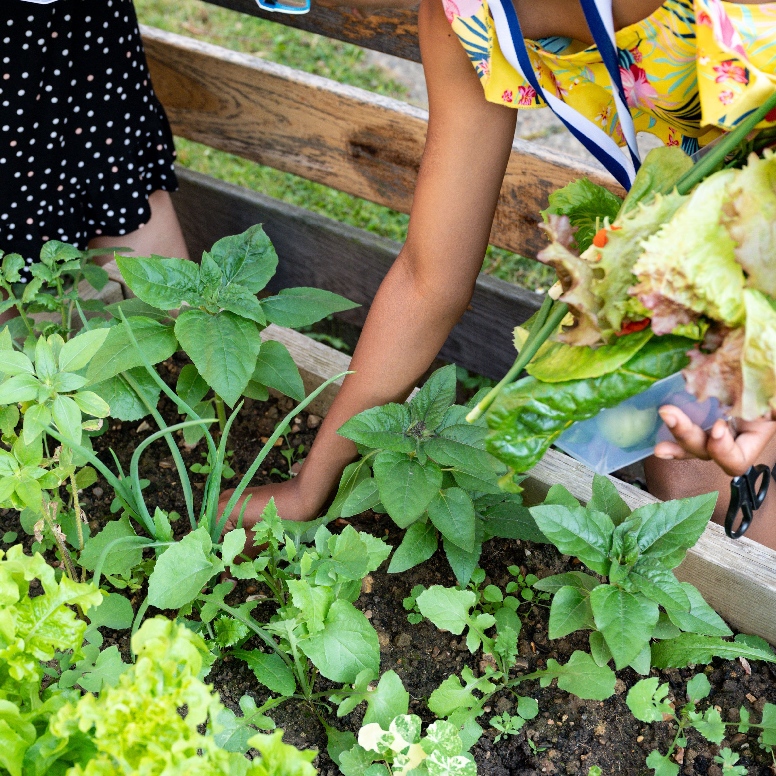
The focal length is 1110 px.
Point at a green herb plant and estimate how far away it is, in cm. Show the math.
Location: (431, 478)
Endpoints: (370, 411), (484, 539)
Size in the image = √((484 - 370)² + (539 - 411)²) = 171 px
Real size ≈ 16.0 cm
Depth = focal length · real size / size in the image = 1110 · 16.0 / 171 = 103.9 cm
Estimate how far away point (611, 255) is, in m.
0.789
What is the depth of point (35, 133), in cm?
125.8
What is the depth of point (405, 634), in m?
1.062
